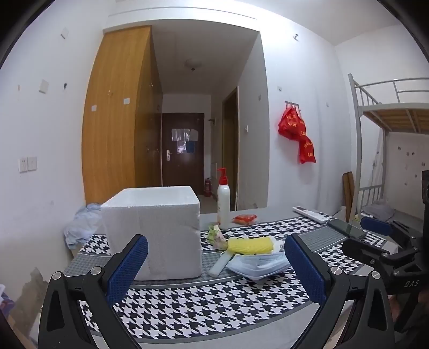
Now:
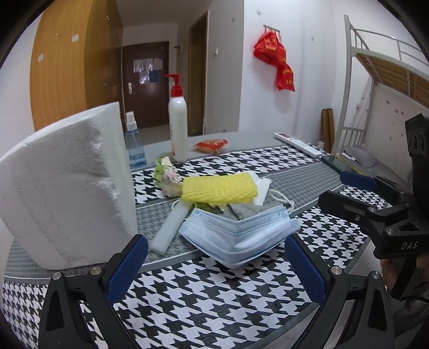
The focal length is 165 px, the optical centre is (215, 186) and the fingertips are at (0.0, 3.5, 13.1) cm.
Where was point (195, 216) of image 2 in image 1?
[236, 258]
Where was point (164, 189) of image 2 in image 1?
[215, 244]
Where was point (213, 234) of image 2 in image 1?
[245, 264]
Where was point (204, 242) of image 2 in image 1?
[241, 268]
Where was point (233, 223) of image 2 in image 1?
[257, 256]
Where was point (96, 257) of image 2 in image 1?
[174, 274]
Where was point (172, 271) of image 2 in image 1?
[221, 285]
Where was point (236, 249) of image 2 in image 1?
[258, 268]
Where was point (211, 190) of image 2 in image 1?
[245, 246]
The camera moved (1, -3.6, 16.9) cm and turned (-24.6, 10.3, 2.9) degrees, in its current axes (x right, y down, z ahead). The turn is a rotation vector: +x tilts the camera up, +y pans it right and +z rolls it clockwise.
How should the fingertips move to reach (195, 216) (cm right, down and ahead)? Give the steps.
In image 1: (236, 258)
Lens distortion: too large to triangulate
Estimated depth ≈ 19.7 cm
Right of the camera = (x - centre x) * depth / focal length = (195 - 215) * 19.7 / 165 = -2.4 cm
Down from the camera = (y - centre y) * depth / focal length = (216 - 186) * 19.7 / 165 = 3.6 cm
Offset = (right, down, depth) - fingertips = (-2.4, 3.6, 19.7) - (0.0, 3.5, 13.1) = (-2.4, 0.1, 6.6) cm
Is that point where the fingertips would close? no
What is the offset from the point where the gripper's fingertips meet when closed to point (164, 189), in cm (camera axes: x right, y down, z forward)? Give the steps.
In image 1: (215, 244)
Lens distortion: too large to triangulate
Estimated depth ≈ 26.5 cm
Right of the camera ≈ -8.5 cm
Down from the camera ≈ 0.5 cm
Offset = (right, down, depth) - fingertips = (-8.5, 0.5, 26.5) - (0.0, 3.5, 13.1) = (-8.5, -3.0, 13.4) cm
Is that point where the fingertips would close? no
